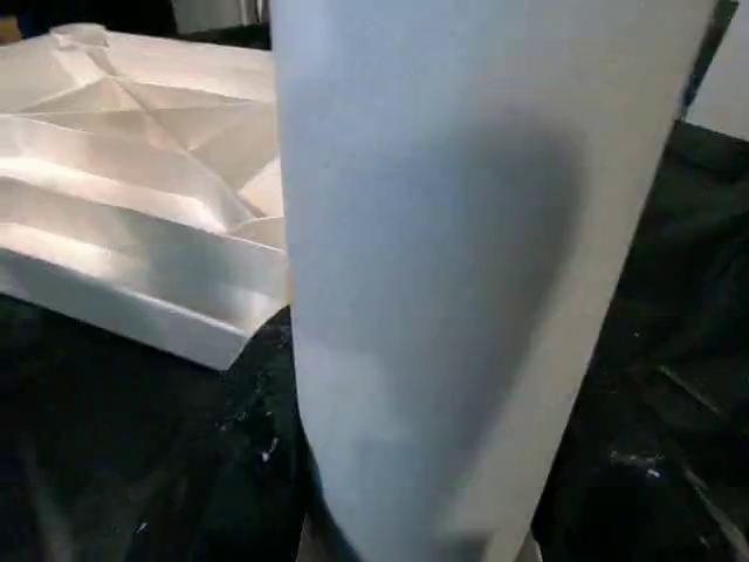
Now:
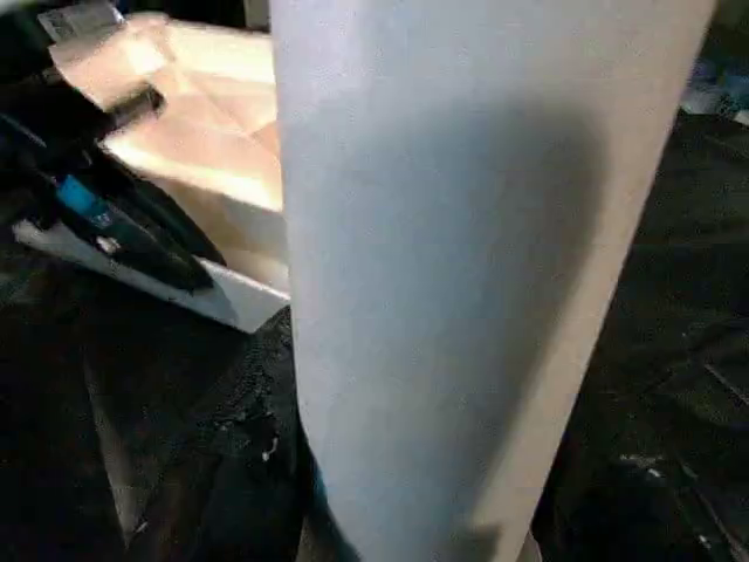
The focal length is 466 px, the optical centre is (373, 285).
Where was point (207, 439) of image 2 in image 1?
on the gripper
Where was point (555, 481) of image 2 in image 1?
on the gripper
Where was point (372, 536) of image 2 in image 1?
moved
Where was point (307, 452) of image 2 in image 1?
on the gripper
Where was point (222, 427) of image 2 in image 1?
on the gripper
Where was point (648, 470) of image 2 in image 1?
on the gripper
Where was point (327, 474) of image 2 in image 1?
on the gripper
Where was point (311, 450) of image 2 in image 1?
on the gripper
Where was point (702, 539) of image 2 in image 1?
on the gripper
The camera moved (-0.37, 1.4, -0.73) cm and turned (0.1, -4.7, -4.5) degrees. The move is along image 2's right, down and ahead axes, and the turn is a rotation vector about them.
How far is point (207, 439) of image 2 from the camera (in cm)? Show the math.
Same point in image 1: it moves with the camera, so can't triangulate
Estimated depth ≈ 6.1 cm
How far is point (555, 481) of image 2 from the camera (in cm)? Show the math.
Same point in image 1: it moves with the camera, so can't triangulate
Estimated depth ≈ 7.1 cm
